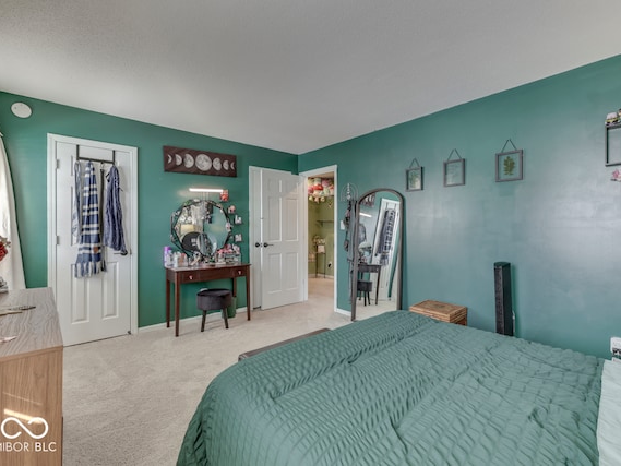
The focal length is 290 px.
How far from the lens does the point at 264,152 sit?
15.2ft

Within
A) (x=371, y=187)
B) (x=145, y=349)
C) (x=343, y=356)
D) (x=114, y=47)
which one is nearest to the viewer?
(x=343, y=356)

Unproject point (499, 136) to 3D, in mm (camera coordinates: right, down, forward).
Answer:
(1754, -888, 2635)

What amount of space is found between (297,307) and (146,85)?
11.2 feet

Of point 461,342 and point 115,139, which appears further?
point 115,139

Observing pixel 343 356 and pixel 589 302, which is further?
pixel 589 302

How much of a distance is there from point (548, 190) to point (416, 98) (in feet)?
4.64

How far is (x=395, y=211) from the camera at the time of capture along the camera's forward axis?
11.5ft

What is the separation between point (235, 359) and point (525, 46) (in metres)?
3.44

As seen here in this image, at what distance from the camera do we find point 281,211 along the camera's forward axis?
4.77 metres

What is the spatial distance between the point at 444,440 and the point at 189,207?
12.4ft

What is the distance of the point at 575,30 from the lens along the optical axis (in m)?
1.77

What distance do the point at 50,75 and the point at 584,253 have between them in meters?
4.49

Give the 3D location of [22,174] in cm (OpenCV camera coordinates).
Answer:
(-277, -57, 300)

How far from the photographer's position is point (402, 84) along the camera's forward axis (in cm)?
253

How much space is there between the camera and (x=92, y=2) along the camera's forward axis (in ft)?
5.50

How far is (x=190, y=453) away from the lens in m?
1.19

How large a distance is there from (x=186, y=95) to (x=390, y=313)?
2.65m

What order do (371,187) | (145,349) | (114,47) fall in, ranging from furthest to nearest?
(371,187) → (145,349) → (114,47)

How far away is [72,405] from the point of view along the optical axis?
7.03 feet

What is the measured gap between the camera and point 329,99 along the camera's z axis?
2.86m

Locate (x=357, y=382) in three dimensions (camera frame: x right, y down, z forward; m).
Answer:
(0.19, 0.61, 1.18)

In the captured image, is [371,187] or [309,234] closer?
[371,187]
